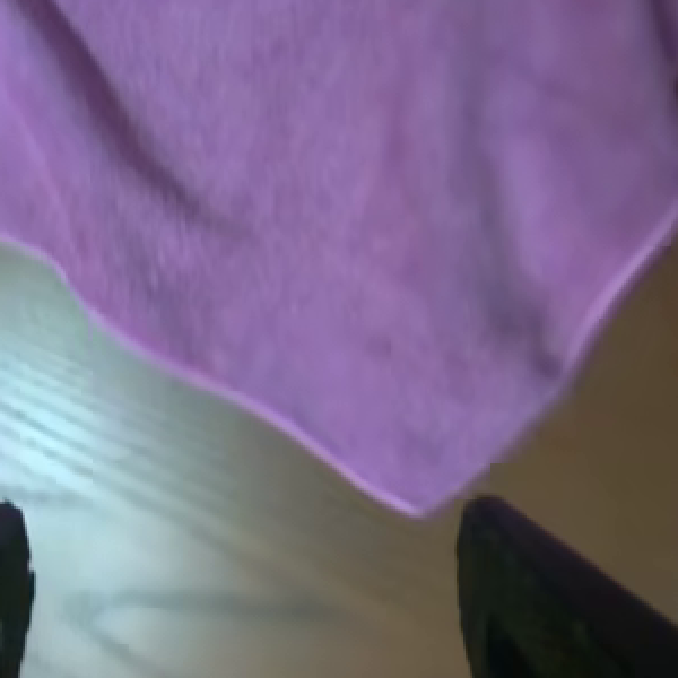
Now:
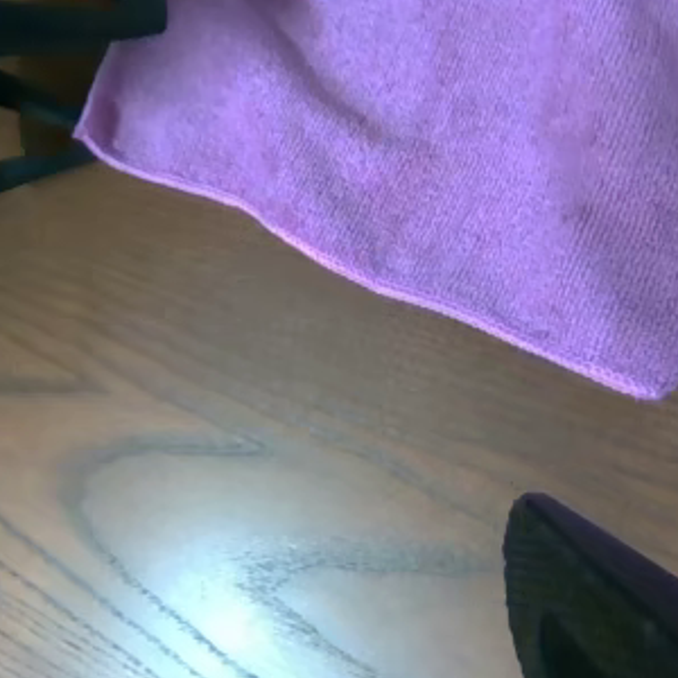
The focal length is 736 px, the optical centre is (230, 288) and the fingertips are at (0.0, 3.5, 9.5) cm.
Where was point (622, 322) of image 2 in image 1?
[407, 452]
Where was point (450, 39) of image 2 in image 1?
[279, 110]
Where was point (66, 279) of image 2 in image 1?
out of view
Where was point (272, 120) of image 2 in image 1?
[81, 191]
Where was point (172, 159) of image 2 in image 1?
out of view
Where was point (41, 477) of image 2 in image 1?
out of view
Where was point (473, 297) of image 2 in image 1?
[281, 401]
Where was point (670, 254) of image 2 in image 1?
[454, 398]
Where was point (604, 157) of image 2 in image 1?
[413, 296]
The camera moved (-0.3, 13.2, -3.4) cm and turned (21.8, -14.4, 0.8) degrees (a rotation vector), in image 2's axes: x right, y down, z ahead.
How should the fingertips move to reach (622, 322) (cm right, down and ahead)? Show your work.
Match in image 1: (407, 452)
Lens distortion: small
Without the rotation = (407, 452) rotated by (-21.8, 14.4, -0.8) degrees = (687, 830)
Shift in y = 830 − 322 = 508 px
Pixels from centre = 830 − 288 = 542 px
Depth = (focal length × move down − pixels from centre × move ahead) ÷ shift = (736 × 13.2 − 542 × (-3.4)) ÷ 508 = (9715.2 − (-1842.8)) ÷ 508 = 11558 ÷ 508 = 22.8 cm
Right of the camera ≈ 12.3 cm
Down from the camera ≈ 1.1 cm
Offset = (right, down, depth) − fingertips = (12.3, 1.1, 22.8) − (0.0, 3.5, 9.5) = (12.3, -2.4, 13.3) cm
Would the fingertips close on that exact spot? no
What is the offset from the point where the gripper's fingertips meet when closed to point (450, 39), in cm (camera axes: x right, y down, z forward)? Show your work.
Match in image 1: (279, 110)
Lens distortion: small
Without the rotation = (279, 110) rotated by (-21.8, 14.4, -0.8) degrees = (471, 392)
Shift in y = 392 − 39 = 353 px
Pixels from centre = 392 − 288 = 104 px
Depth = (focal length × move down − pixels from centre × move ahead) ÷ shift = (736 × 13.2 − 104 × (-3.4)) ÷ 353 = (9715.2 − (-353.6)) ÷ 353 = 10068.8 ÷ 353 = 28.5 cm
Right of the camera = (x − centre x) × depth ÷ focal length = (450 − 230) × 28.5 ÷ 736 = 8.5 cm
Down from the camera = (y − centre y) × depth ÷ focal length = (39 − 288) × 28.5 ÷ 736 = -9.6 cm
Offset = (right, down, depth) − fingertips = (8.5, -9.6, 28.5) − (0.0, 3.5, 9.5) = (8.5, -13.1, 19.0) cm
Would the fingertips close on that exact spot? no
